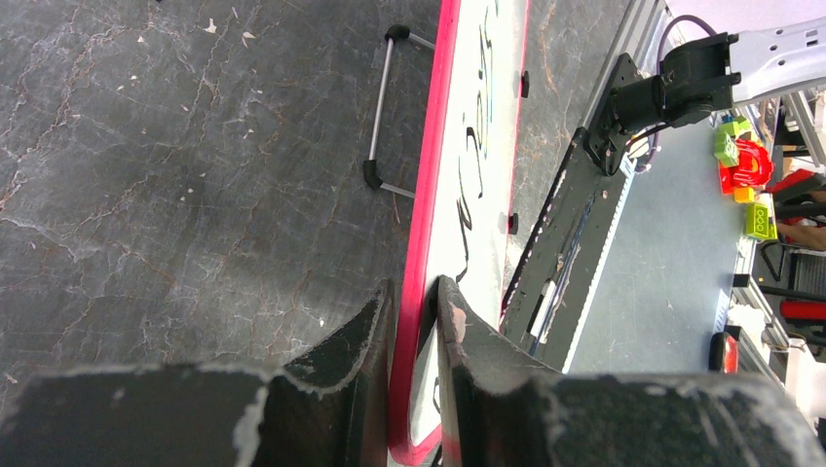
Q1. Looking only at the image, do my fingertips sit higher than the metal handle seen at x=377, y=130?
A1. no

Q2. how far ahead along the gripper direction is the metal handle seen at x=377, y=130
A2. 8.8 in

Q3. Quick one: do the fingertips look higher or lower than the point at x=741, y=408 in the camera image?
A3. higher

